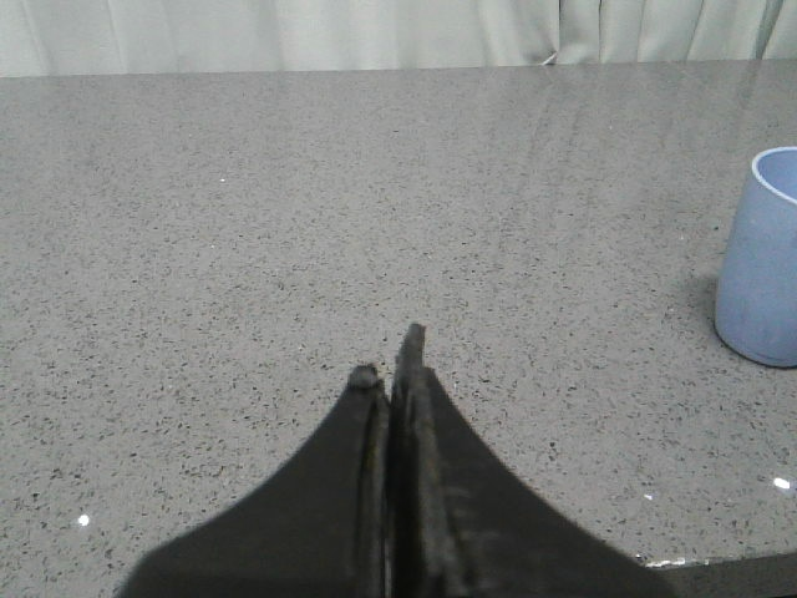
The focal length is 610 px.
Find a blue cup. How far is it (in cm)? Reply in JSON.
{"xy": [756, 292], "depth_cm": 32.6}
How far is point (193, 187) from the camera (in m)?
0.513
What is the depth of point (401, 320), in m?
0.378
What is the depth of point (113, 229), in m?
0.459
